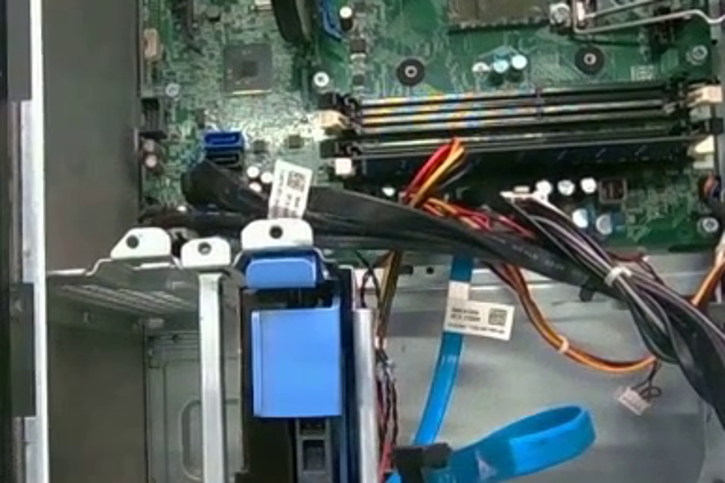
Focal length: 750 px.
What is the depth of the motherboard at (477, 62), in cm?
31.9
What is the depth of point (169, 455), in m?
0.335
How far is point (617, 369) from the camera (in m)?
0.300
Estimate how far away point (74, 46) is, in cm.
24.3
